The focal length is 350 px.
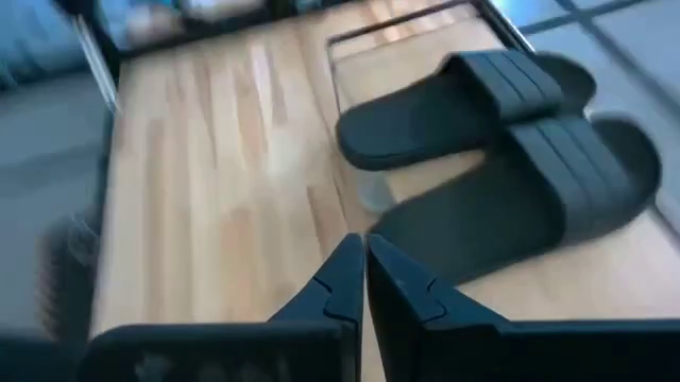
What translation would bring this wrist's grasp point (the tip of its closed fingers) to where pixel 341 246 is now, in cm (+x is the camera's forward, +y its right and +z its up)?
(-1.5, -1.0, 0.4)

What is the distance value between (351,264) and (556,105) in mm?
331

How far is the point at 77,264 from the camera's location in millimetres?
490

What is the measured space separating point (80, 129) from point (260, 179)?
0.375 metres

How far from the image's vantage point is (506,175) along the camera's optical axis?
0.315 metres

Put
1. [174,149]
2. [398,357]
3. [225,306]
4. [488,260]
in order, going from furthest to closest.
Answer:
1. [174,149]
2. [225,306]
3. [488,260]
4. [398,357]

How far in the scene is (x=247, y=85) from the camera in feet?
2.048

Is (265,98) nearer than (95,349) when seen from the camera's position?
No

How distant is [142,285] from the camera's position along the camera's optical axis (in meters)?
0.467

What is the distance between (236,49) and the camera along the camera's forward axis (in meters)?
0.674

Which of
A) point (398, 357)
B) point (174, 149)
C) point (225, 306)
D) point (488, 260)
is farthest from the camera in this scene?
point (174, 149)

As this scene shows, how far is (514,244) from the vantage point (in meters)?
0.287

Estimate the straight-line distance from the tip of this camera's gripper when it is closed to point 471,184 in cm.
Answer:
23.6

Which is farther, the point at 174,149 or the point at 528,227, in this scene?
the point at 174,149

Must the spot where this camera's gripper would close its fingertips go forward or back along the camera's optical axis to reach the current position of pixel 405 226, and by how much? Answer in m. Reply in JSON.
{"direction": "forward", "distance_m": 0.195}

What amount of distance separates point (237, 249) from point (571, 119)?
1.369ft

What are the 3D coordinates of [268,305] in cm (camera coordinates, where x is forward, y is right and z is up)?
(43.9, -9.1, -14.4)

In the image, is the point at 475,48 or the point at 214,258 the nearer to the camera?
the point at 214,258

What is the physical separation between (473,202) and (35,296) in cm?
58.7

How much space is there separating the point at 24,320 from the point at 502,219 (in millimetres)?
610

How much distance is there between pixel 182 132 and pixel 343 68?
0.303m

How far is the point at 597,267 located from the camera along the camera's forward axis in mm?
421

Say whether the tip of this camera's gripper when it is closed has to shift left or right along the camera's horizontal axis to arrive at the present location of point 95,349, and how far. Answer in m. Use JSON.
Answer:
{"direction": "left", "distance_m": 0.035}

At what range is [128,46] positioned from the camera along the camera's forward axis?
0.711 metres

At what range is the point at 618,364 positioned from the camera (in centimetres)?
3.6

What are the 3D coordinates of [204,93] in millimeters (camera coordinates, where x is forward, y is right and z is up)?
(624, -246, 177)

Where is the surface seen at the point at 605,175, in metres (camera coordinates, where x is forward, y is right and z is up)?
(0.286, 0.221, 0.014)
